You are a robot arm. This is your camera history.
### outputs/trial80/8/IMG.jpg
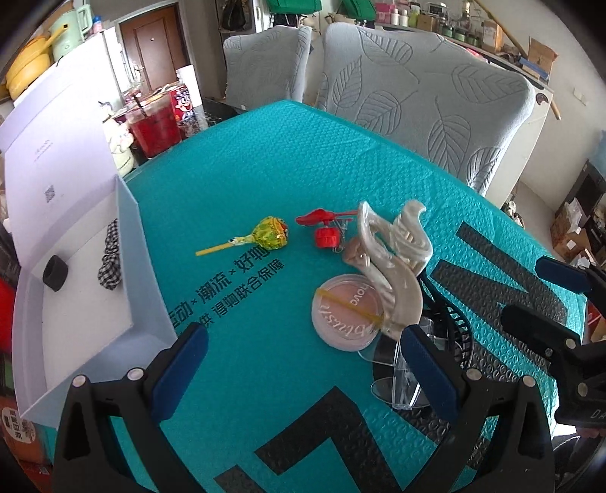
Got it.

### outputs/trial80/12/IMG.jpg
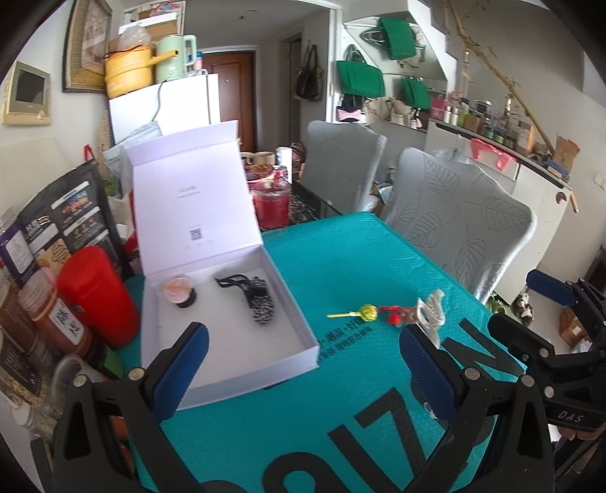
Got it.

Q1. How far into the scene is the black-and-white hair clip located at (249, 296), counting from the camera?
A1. ~34.4 cm

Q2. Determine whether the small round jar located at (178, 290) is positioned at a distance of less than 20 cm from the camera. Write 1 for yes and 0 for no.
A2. 0

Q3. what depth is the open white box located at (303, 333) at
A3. ~30.0 cm

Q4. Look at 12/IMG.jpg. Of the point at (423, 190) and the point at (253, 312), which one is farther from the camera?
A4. the point at (423, 190)

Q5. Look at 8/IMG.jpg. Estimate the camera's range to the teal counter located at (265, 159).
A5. ~26.7 cm

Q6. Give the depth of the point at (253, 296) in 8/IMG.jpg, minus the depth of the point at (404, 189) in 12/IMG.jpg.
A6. -44.0 cm

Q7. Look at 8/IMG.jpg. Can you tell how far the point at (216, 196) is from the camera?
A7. ~23.7 cm

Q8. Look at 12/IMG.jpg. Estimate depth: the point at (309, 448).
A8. ~20.2 cm

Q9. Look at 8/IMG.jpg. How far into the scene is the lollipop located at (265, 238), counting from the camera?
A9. ~17.6 cm

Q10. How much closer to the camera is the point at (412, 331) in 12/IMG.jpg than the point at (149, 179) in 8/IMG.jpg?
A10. 17.9 cm

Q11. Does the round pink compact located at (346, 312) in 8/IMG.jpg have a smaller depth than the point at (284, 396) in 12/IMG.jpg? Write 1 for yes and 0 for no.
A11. 1

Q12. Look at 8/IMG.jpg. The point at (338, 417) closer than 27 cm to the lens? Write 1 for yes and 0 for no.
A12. 1

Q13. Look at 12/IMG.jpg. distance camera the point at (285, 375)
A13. ~26.7 cm

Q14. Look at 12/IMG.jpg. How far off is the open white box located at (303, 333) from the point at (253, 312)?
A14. ~10.1 cm

